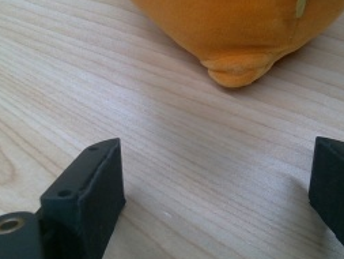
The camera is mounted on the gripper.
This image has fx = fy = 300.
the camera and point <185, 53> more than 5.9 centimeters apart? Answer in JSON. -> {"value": true}
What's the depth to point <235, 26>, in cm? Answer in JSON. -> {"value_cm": 10.0}
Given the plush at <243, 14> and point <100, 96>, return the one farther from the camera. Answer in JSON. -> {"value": "point <100, 96>"}
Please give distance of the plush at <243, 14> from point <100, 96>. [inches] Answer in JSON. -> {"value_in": 2.8}
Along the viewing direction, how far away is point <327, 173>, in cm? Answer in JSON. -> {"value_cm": 8.0}
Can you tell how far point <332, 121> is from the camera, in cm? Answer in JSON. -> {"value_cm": 12.1}
